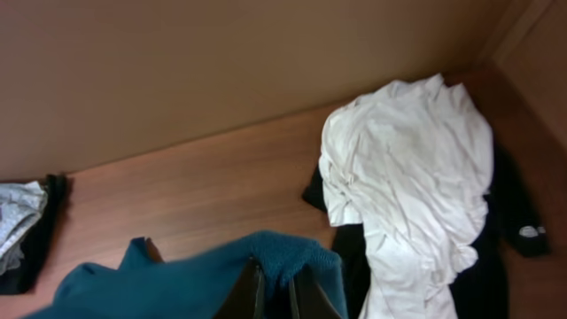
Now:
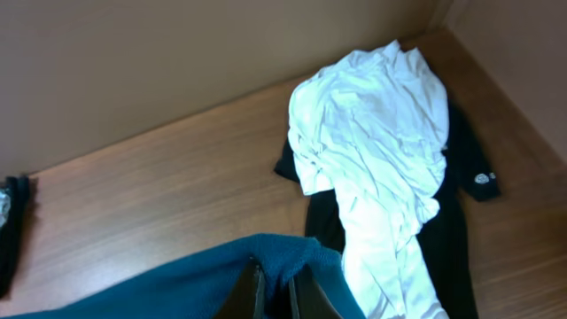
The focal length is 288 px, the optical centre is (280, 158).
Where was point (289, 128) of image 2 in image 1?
[320, 154]
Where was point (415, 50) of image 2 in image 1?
[460, 85]
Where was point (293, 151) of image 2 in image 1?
[323, 179]
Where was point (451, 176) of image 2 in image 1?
[492, 225]
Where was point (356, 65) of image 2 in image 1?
[395, 96]
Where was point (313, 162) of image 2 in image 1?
[342, 193]
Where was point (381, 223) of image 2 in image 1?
[411, 267]
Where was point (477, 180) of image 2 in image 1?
[522, 232]
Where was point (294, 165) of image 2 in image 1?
[323, 193]
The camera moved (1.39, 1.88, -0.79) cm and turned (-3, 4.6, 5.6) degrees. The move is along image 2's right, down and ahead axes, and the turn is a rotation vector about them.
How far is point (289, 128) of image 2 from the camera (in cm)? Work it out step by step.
Match in image 1: (320, 154)
Lens distortion: small
With the camera's turn undone = (320, 154) rotated by (3, -4.6, -5.6) degrees = (295, 136)
Shift in y = 136 - 128 = 8 px, too small to triangulate
Depth ≈ 62.4 cm
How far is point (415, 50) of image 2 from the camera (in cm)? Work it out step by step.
Match in image 1: (460, 85)
Lens distortion: small
With the camera's turn undone = (460, 85) rotated by (3, -4.6, -5.6) degrees = (424, 57)
Shift in x = 424 - 415 = 9 px, too small to triangulate
Depth ≈ 59.5 cm
